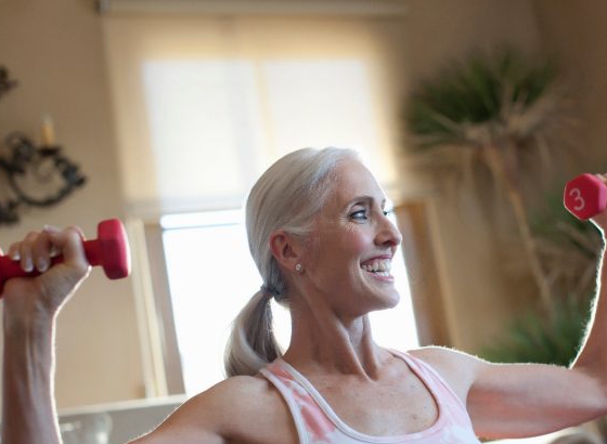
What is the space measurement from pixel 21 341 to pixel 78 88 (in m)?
3.53

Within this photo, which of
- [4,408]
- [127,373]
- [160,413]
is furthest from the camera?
[127,373]

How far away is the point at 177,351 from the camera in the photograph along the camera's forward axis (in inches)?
162

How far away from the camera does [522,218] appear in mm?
4538

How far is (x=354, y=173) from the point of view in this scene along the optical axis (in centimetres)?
128

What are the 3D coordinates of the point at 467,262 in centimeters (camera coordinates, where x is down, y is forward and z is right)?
(21, 481, 87)

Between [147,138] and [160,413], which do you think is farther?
[147,138]

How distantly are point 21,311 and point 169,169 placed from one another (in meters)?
3.40

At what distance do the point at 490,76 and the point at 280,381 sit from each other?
3.65 metres

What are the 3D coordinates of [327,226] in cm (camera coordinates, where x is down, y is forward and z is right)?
(1, 125, 3)

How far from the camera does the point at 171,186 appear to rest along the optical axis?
4.23 metres

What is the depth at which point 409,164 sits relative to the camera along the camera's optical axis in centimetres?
471

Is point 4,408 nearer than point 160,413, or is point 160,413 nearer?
point 4,408

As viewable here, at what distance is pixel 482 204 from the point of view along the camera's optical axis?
4.88 m

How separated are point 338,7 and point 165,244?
155 cm

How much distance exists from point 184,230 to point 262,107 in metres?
0.72

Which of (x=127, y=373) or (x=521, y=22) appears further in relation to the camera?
(x=521, y=22)

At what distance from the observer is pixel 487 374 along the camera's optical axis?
1337 mm

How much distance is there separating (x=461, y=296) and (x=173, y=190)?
63.4 inches

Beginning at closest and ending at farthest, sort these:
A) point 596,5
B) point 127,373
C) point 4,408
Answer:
point 4,408 → point 127,373 → point 596,5

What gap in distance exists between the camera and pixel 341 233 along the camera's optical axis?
1.24 m

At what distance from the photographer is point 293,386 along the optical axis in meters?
1.16

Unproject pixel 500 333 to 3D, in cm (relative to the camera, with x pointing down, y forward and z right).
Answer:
(58, 479, 104)
